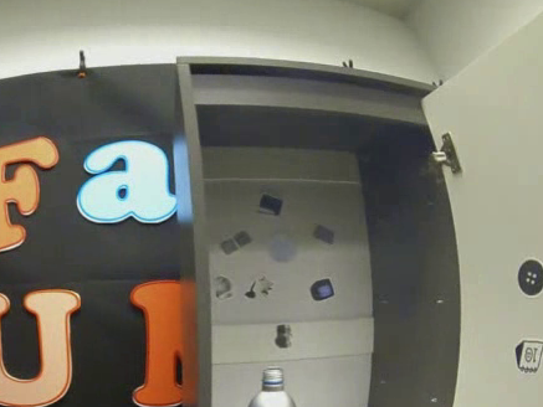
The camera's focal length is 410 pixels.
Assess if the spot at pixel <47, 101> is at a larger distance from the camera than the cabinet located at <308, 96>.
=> Yes.
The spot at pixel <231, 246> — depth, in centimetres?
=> 74.7
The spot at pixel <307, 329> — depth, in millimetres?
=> 729
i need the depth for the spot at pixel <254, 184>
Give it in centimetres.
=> 80.2
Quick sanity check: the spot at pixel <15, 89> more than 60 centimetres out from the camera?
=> Yes.
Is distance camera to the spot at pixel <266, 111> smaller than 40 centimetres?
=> No.
